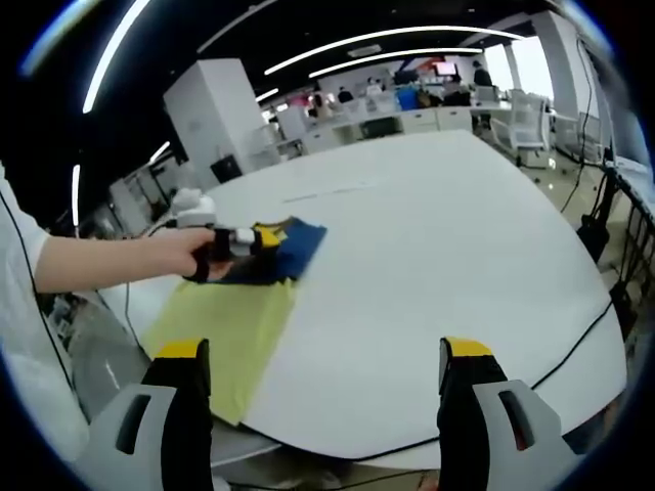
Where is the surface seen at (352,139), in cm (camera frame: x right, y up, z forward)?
(42.2, 155.5, 288.6)

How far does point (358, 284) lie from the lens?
0.307m

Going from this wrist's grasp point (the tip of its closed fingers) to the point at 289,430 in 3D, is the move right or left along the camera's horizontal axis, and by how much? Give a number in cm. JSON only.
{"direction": "left", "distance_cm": 4.8}

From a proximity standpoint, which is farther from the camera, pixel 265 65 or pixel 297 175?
pixel 265 65

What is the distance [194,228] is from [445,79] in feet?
18.211

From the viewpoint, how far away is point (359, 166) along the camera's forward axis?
28.58 inches

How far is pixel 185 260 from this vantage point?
0.254 m

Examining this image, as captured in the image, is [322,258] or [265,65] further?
[265,65]

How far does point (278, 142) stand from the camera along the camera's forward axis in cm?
255.1

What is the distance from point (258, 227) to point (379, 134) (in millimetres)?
3139

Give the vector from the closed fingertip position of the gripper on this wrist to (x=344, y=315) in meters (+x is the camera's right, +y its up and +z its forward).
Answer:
(0.016, -0.035, 0.145)

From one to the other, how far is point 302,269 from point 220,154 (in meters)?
3.141

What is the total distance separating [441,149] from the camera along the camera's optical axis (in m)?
0.644

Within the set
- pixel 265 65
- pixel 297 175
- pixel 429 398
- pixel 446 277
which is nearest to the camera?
pixel 429 398

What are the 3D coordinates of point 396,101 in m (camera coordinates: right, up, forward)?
(0.815, 1.616, 1.941)

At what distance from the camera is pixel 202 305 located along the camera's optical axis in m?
0.384

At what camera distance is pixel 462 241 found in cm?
29.6

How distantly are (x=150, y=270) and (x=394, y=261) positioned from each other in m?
0.346

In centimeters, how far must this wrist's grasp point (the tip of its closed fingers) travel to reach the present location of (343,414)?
12.0

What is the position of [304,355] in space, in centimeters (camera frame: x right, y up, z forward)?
(-2.3, -13.3, 24.1)

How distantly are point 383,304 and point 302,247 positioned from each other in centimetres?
20.9

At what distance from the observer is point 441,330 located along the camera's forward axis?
0.672ft

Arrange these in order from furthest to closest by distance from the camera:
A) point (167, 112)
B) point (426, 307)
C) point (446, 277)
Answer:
point (167, 112) → point (446, 277) → point (426, 307)

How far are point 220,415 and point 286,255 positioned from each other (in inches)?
12.12

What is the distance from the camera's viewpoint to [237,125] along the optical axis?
267.4cm

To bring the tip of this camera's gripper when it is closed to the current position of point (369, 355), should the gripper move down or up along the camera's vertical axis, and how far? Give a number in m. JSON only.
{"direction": "down", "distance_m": 0.066}

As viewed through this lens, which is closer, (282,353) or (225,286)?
(282,353)
